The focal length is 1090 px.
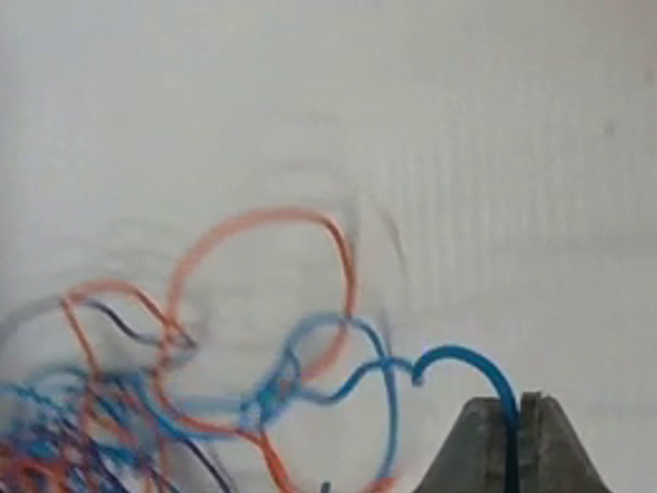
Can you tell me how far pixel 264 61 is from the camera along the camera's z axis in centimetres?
33.2

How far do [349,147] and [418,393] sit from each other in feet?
0.241

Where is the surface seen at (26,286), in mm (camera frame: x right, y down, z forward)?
(-100, 14, 388)

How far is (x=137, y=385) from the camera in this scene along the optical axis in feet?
1.209

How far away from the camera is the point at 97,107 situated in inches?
14.38

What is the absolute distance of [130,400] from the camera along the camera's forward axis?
371 millimetres

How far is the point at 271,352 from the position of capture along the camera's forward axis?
1.117 ft

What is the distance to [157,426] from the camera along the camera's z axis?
366mm

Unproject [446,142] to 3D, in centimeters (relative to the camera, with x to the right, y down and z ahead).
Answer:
(3.2, -2.9, 30.4)

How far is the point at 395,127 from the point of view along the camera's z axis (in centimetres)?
31.2

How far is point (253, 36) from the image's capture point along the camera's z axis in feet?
1.093

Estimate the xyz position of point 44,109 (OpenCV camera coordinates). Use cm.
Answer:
(-9.1, -4.4, 37.6)

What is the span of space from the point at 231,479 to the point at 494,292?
0.363ft

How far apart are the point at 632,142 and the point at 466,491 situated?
7.54 inches

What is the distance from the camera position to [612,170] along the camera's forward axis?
280mm

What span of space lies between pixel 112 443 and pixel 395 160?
14.2cm
